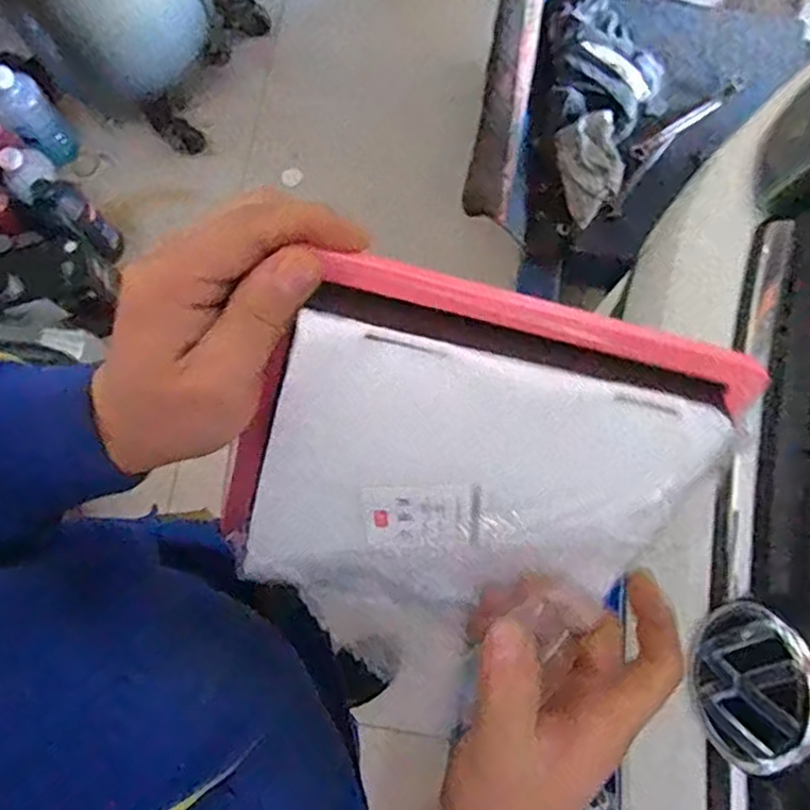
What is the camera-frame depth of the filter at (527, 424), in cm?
31.4
